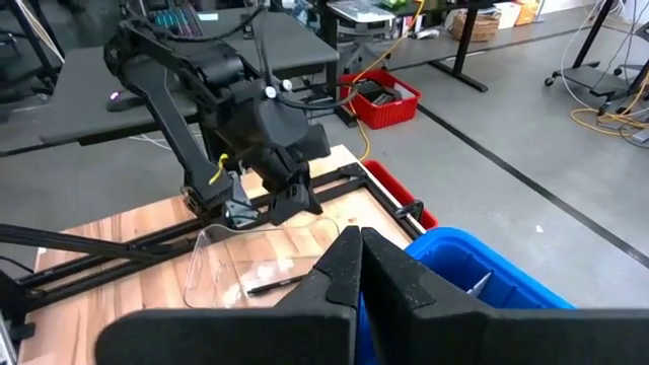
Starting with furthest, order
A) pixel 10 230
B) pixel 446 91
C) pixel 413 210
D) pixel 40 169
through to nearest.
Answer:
pixel 446 91
pixel 40 169
pixel 413 210
pixel 10 230

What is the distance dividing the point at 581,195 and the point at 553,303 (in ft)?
6.851

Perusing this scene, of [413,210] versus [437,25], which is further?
[437,25]

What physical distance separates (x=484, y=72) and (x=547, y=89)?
1.935 ft

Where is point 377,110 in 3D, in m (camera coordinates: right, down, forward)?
(0.344, -0.534, 2.381)

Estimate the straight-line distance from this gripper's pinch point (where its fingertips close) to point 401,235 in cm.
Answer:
64.0

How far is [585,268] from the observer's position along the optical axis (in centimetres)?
161.8

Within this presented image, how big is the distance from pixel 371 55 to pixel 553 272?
2.505 meters

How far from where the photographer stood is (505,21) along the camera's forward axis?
4041 mm

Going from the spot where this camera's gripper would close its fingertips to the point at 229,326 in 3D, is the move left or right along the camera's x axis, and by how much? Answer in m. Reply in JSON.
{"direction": "left", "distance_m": 0.021}

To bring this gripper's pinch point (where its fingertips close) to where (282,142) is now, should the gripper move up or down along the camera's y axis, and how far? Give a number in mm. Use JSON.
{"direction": "up", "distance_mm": 63}

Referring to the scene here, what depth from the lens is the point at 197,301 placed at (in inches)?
23.87

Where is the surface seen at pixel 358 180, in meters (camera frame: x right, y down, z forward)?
(0.071, -0.006, 0.835)

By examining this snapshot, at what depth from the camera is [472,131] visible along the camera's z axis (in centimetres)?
250.3

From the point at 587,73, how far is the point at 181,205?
11.797ft

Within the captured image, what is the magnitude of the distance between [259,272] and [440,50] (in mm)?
3707

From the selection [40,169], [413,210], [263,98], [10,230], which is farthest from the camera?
[40,169]

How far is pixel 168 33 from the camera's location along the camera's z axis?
453mm

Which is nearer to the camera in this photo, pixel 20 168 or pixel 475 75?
pixel 20 168

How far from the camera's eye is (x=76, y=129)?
0.779 metres

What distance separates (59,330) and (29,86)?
3.262 m

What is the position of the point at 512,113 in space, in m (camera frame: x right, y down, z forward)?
(1.517, -0.587, 2.709)

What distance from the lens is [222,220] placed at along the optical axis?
69.2 centimetres

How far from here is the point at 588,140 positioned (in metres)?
2.442

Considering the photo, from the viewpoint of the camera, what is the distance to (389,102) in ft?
8.204

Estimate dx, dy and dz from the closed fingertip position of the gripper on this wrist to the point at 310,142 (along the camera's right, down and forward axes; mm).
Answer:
(-37, -73, 330)

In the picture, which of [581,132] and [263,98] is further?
[581,132]
